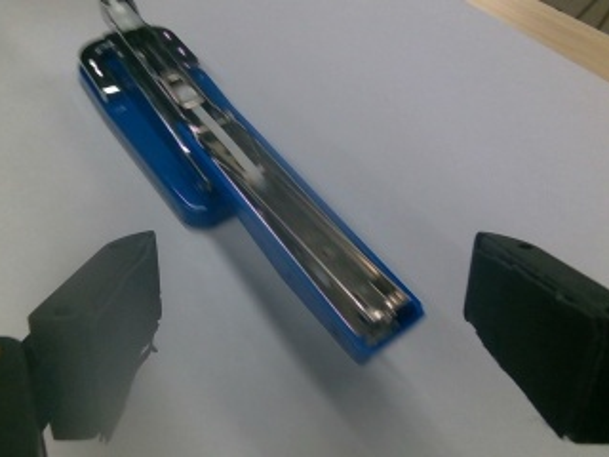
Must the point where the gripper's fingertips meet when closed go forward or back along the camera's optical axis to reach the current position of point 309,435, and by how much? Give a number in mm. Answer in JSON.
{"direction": "forward", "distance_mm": 18}

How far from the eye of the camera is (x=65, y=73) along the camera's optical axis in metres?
0.220

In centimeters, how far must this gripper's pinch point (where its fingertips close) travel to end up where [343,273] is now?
1.6

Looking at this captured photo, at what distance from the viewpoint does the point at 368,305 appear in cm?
11.7

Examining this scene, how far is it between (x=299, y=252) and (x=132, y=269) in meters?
0.061

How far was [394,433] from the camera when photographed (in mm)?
134

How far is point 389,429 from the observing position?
135 mm

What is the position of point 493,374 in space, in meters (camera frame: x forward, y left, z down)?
(0.149, -0.066, 0.051)

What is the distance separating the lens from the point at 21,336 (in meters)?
0.137

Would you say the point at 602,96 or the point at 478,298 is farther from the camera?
the point at 602,96

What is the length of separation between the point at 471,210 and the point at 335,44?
0.447 feet

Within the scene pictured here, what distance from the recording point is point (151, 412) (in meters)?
0.129

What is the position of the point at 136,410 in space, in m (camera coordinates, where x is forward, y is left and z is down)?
(0.129, 0.054, 0.058)

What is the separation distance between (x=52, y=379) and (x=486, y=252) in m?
0.086

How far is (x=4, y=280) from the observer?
0.148 m

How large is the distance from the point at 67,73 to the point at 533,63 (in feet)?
0.907

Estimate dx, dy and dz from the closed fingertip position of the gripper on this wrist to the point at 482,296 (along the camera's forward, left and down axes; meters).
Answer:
(-0.018, -0.039, 0.009)

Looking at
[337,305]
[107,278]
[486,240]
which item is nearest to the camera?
[107,278]

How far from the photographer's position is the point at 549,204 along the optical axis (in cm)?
19.7

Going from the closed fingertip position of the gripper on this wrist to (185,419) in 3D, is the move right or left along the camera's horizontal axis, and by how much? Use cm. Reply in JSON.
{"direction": "left", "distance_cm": 3.9}

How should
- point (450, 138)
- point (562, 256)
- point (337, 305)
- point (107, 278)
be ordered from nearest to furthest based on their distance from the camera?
1. point (107, 278)
2. point (337, 305)
3. point (562, 256)
4. point (450, 138)

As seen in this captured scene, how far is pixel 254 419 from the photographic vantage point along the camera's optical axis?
0.132 m

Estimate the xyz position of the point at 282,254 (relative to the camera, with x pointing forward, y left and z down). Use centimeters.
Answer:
(13.1, 0.7, 0.8)

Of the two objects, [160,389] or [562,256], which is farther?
[562,256]

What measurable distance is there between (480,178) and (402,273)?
2.77 inches

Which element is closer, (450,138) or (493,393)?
(493,393)

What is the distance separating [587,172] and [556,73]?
0.083m
